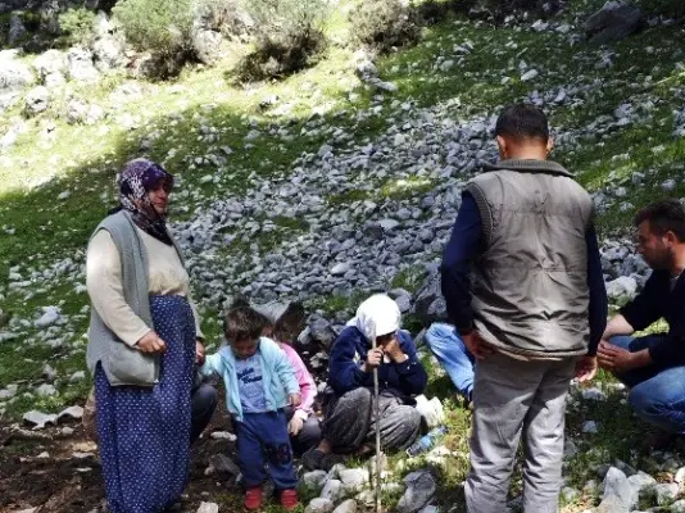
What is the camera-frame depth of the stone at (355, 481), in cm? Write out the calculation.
Edge pixels: (339, 478), (368, 478)
Actual span across the line of sight ≈ 22.2 cm
Span in the image = 368 − 339 = 29 px
Focal length ≈ 810 px
Distance = focal length × actual span / span in the image = 810 × 22.2 / 29 = 620.1 cm
